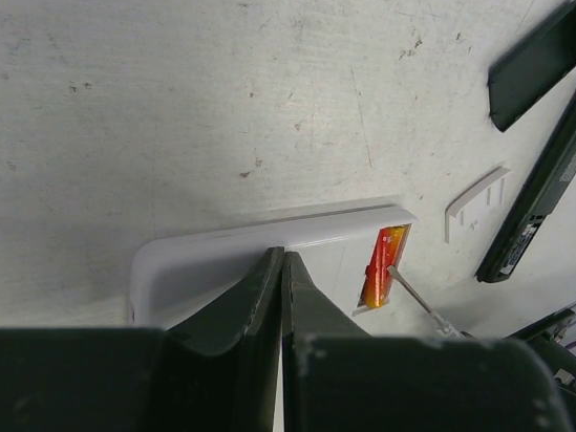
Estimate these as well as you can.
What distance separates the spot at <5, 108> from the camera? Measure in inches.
Close to 3.9 inches.
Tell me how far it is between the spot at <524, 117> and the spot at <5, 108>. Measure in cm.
approx 24.2 centimetres
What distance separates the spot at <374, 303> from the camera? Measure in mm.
I'd estimate 205 millimetres.
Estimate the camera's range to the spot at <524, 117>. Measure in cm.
Its depth is about 22.9 centimetres.
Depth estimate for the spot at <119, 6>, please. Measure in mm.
Somewhere near 101 millimetres.
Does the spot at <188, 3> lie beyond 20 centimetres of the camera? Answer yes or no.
No.
